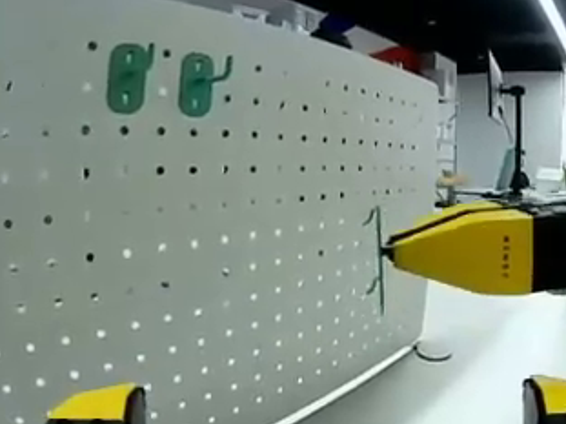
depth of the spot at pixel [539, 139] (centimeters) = 445.3
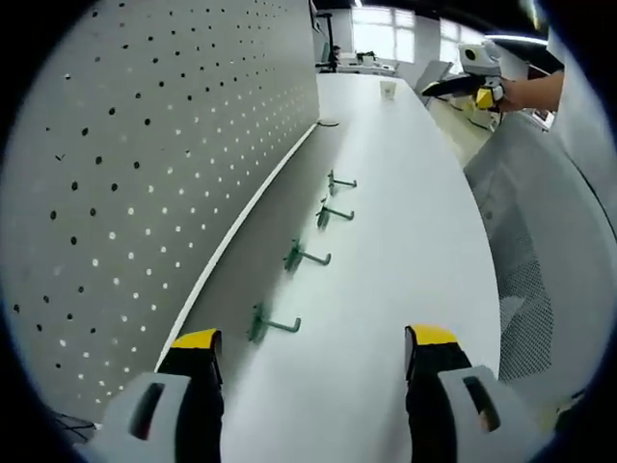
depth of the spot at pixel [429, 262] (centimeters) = 20.7
